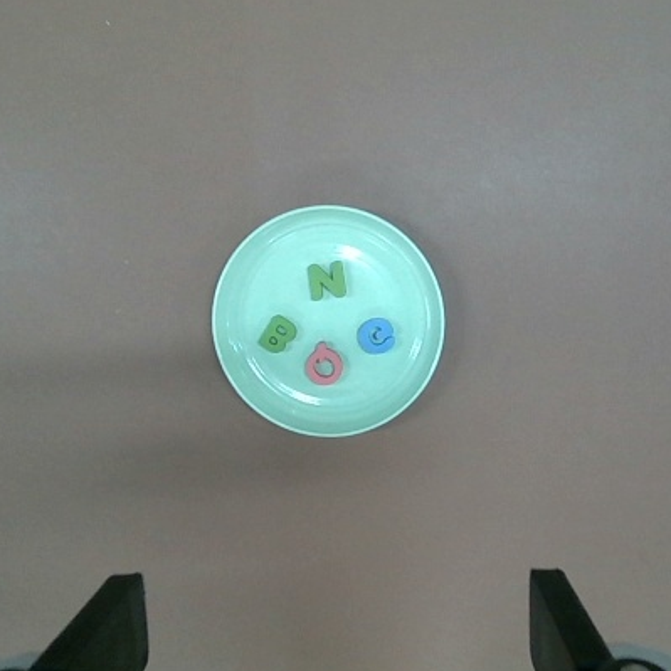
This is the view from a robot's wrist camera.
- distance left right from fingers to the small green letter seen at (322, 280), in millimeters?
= left by 36
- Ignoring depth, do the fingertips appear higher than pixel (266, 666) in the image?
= yes
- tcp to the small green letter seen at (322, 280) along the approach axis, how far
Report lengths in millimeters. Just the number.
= 416
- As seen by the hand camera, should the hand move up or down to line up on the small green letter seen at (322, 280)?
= up
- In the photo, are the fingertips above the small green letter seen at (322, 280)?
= no
